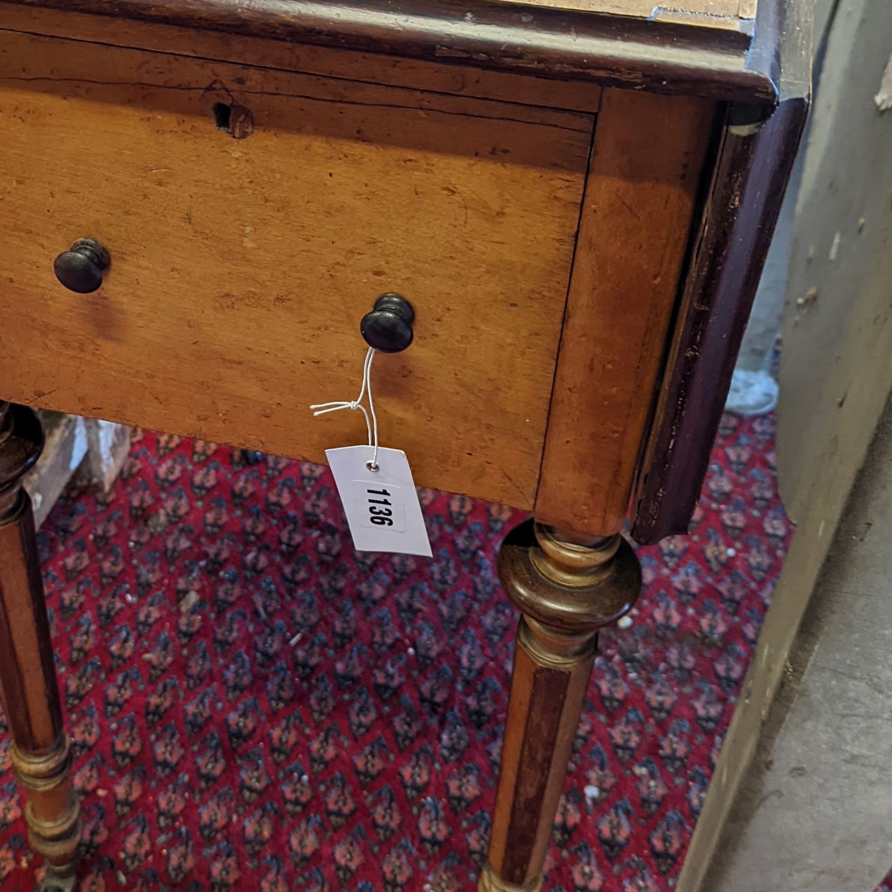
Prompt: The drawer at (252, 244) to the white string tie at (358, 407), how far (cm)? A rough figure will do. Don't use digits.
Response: Ten centimetres

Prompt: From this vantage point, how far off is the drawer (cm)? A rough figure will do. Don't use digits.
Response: Seventy-five centimetres

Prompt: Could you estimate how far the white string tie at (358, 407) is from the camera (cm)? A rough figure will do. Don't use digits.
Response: Seventy-eight centimetres

